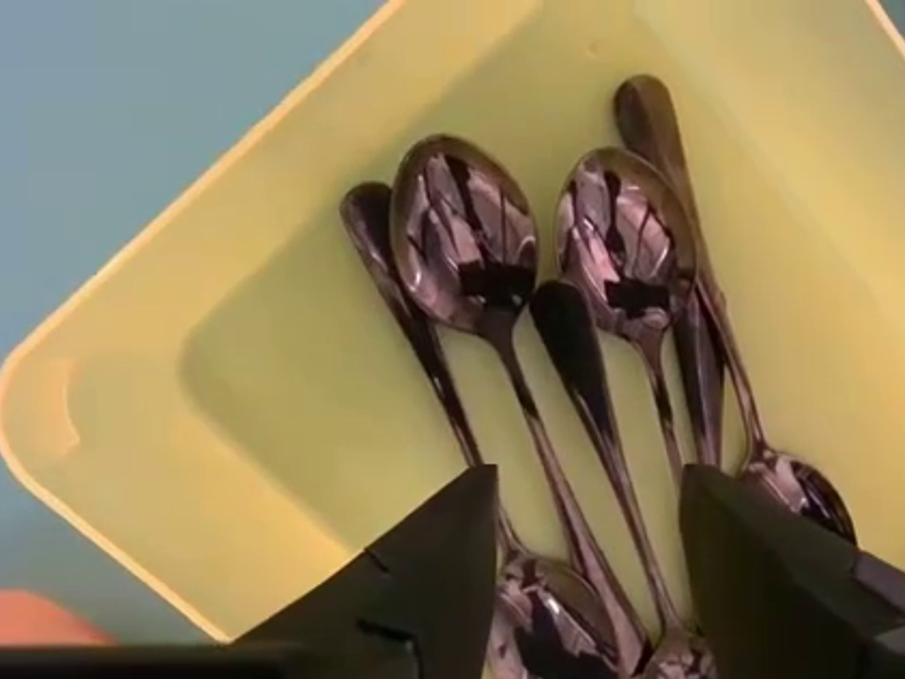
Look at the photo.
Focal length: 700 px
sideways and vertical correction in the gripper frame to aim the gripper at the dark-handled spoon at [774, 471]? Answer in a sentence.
To center the dark-handled spoon at [774, 471] on the tool axis, the gripper moves 6 cm to the right and 4 cm down.
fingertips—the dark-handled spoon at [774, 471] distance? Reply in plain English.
Straight-line range from the fingertips to the dark-handled spoon at [774, 471]: 12 cm.
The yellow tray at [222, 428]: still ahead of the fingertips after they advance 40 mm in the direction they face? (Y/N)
Y
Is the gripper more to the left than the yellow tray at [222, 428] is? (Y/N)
N
